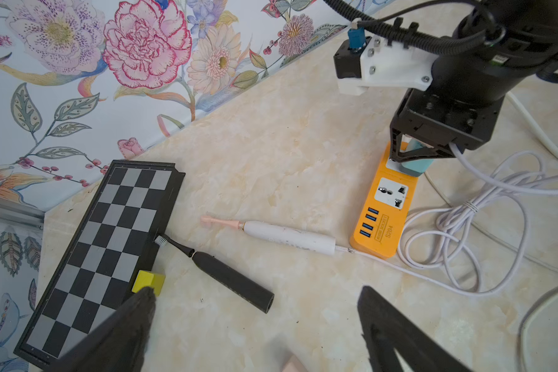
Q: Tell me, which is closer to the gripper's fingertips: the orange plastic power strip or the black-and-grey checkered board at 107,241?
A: The orange plastic power strip.
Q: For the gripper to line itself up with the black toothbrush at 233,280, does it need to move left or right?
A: Left.
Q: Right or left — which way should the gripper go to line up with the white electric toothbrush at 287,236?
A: Right.
